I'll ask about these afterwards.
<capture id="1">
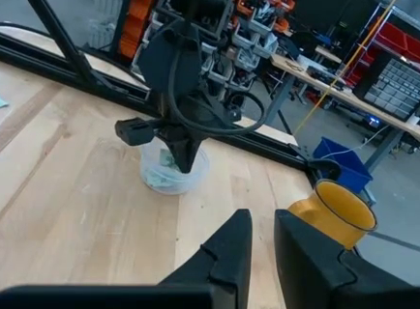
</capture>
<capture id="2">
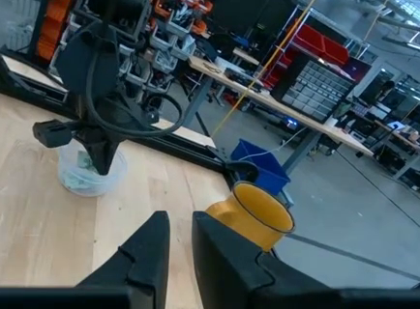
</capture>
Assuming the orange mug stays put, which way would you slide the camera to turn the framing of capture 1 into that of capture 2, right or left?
right

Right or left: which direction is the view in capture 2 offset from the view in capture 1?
right

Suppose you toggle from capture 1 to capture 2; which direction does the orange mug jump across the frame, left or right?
left

